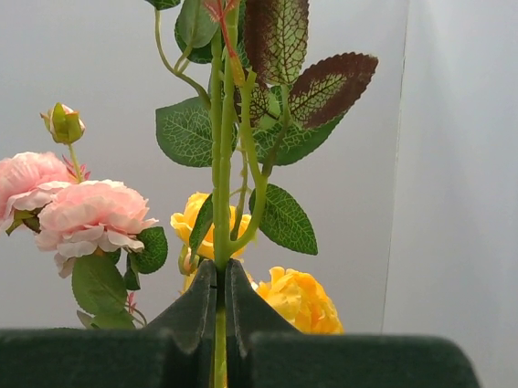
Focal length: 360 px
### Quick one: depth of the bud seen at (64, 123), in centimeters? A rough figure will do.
27 centimeters or so.

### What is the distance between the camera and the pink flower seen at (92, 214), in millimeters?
Looks like 230 millimeters.

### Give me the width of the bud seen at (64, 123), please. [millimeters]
26 millimeters

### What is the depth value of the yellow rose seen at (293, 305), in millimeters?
Maybe 168 millimeters.

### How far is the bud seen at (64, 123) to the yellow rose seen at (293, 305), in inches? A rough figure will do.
About 9 inches, straight-line.

